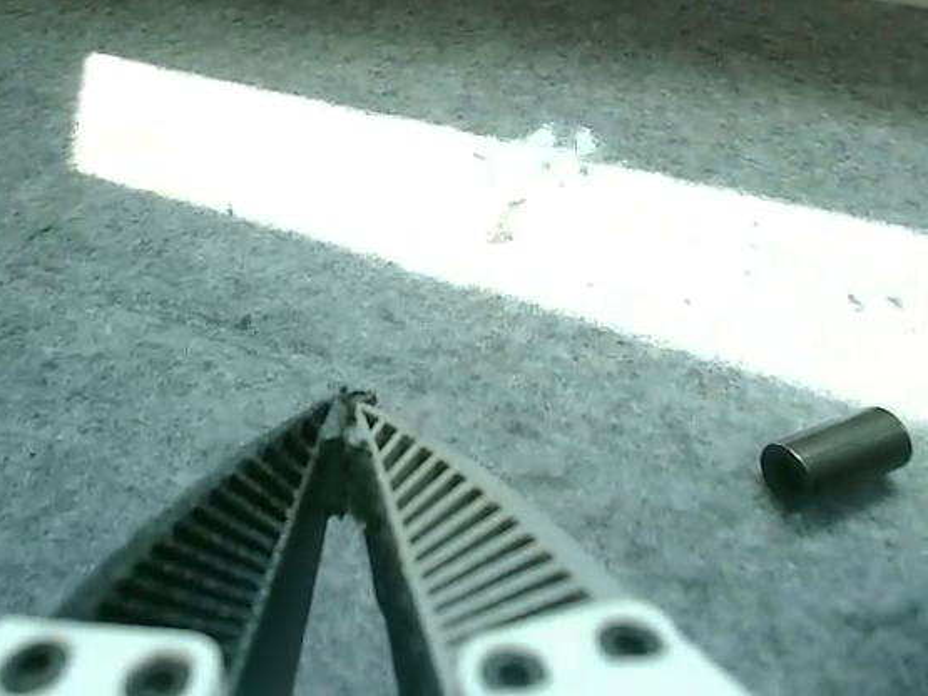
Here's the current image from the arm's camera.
The real width of the dark sleeve is roughly 16 mm.
A ruler laid along the dark sleeve would read about 39 mm.
The camera sees the dark sleeve at a depth of 198 mm.
